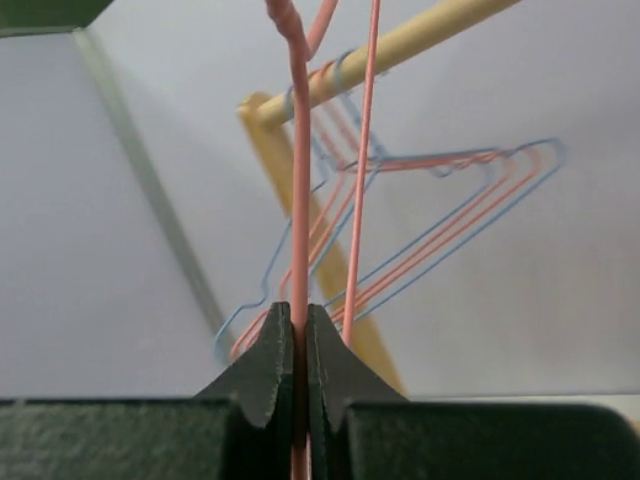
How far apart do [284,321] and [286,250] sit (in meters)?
0.84

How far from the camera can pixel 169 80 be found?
3.099 ft

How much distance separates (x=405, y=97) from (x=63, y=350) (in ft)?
2.41

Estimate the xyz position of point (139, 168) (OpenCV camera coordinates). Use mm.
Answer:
(-393, -156, 1040)

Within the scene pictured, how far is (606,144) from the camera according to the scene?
60.9 cm

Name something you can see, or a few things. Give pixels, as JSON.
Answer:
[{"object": "pink wire", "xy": [298, 163]}]

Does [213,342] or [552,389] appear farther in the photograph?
[213,342]

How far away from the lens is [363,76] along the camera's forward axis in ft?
1.50

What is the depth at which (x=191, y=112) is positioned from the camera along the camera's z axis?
0.95 m

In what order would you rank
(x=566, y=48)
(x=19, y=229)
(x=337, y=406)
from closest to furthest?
1. (x=337, y=406)
2. (x=566, y=48)
3. (x=19, y=229)

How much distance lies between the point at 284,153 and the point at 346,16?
32.1 cm

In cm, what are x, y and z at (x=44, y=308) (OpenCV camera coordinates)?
(-49.5, 12.3, 84.4)

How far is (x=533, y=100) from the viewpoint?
63.4 cm

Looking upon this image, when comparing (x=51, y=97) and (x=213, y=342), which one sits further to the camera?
(x=213, y=342)

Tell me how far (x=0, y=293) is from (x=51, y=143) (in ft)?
0.99

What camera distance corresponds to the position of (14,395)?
78.0cm

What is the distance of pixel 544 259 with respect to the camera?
0.70 metres

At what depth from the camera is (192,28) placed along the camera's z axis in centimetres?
86.8
